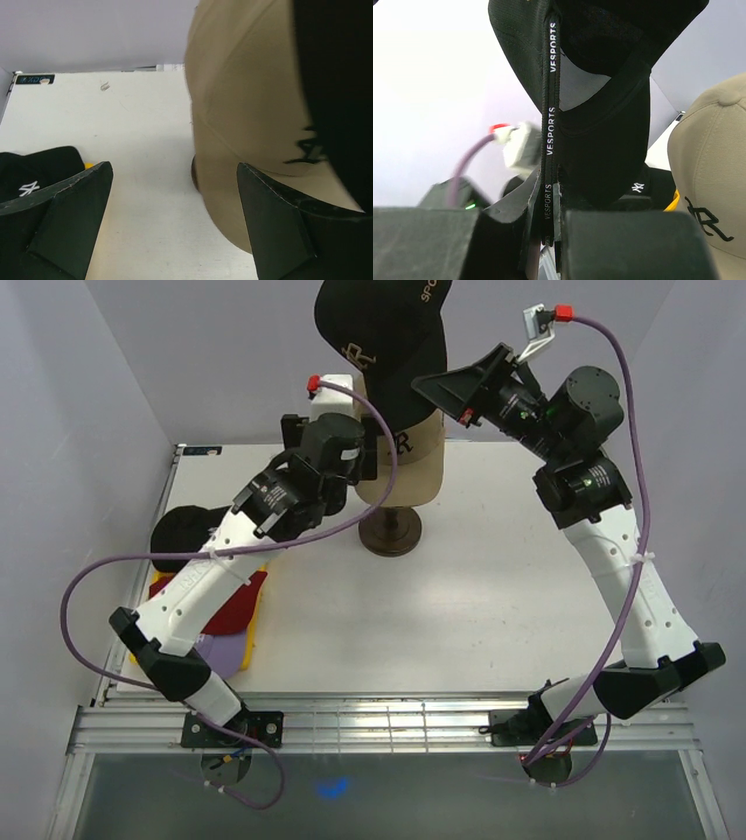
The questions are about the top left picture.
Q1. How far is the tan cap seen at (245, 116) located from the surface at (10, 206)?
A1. 14.1 cm.

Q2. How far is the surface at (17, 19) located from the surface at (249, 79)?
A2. 63.5 cm.

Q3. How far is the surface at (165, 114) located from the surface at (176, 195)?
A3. 21.4 cm.

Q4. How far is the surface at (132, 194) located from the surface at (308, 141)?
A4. 44.3 cm.

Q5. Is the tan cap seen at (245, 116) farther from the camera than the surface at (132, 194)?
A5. No.

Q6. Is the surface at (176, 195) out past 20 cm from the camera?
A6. Yes.

